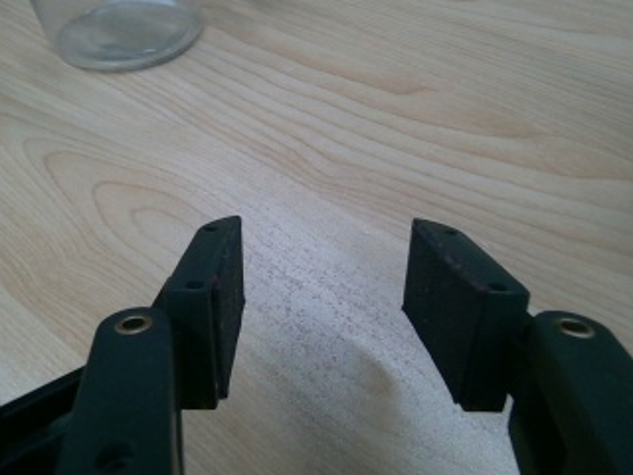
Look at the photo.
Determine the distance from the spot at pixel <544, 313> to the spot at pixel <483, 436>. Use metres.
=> 0.055
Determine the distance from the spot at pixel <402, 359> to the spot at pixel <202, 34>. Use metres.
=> 0.194
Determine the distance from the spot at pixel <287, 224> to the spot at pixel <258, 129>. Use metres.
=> 0.052
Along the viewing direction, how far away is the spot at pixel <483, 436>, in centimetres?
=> 11.3
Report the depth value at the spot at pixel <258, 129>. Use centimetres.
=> 18.0
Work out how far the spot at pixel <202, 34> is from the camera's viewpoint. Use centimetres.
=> 22.4
